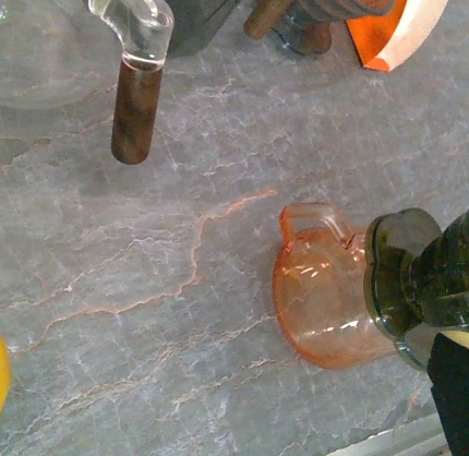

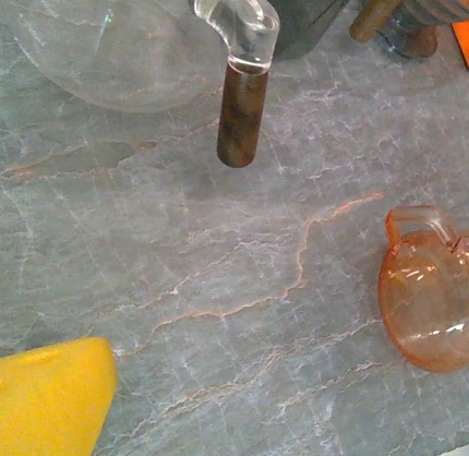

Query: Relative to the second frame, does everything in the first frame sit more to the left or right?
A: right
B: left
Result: B
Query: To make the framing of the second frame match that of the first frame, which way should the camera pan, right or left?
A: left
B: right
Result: B
